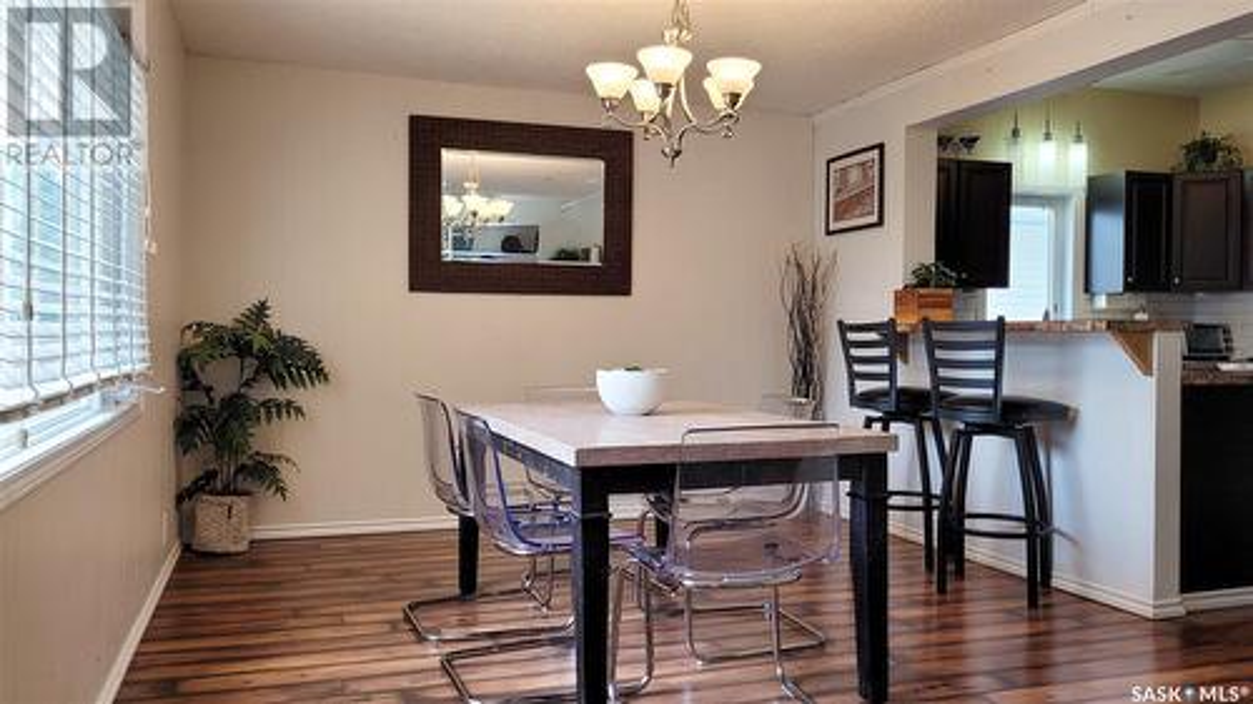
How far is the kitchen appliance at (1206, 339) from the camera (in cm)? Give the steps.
Endpoints: (1185, 341), (1233, 341)
Physical size ~ 28.5 cm
Apparent size = 1233 - 1185 = 48 px
Focal length ~ 1000 px
Depth = focal length * physical size / apparent size = 1000 * 28.5 / 48 = 593.8 cm
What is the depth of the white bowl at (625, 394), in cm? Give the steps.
Endpoints: (596, 389), (663, 389)
Physical size ~ 21.7 cm
Apparent size = 663 - 596 = 67 px
Depth = focal length * physical size / apparent size = 1000 * 21.7 / 67 = 323.9 cm
